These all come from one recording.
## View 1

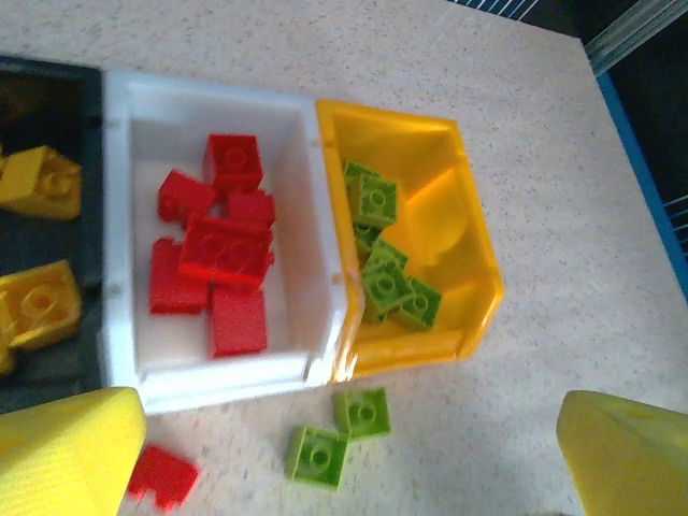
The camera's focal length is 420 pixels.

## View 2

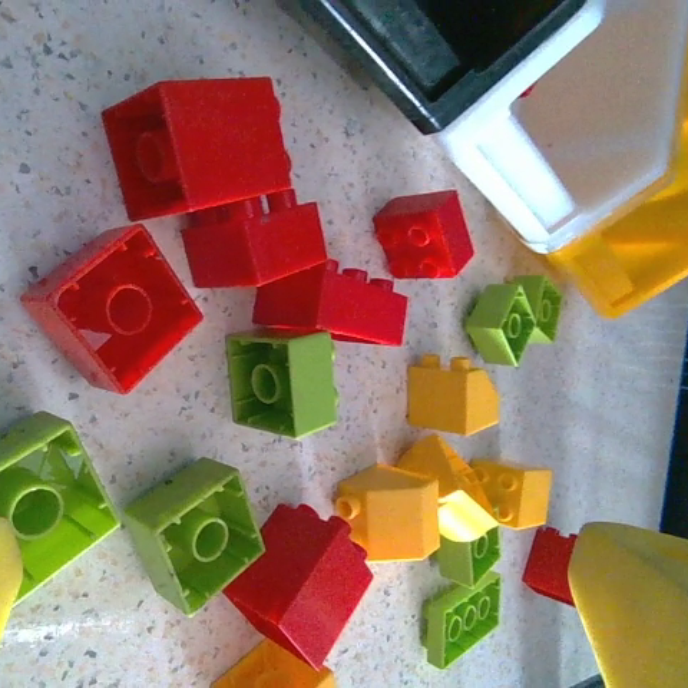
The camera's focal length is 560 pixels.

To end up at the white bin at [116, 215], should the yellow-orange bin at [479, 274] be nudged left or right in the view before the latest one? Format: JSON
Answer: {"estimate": "left"}
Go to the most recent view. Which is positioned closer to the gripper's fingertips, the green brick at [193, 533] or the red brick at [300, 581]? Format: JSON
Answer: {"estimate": "green brick"}
